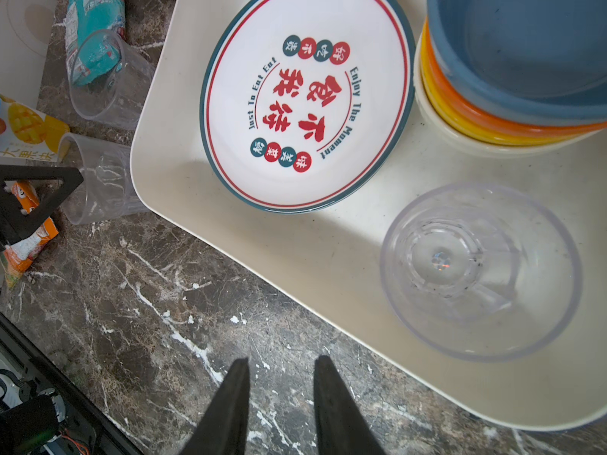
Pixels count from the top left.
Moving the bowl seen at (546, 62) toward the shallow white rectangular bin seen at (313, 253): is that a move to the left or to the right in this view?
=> Left.
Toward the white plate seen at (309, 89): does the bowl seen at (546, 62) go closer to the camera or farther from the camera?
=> Farther.
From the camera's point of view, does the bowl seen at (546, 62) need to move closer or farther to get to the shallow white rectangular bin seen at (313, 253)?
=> Farther.
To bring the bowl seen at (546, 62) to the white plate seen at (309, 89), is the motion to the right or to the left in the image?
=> Left.
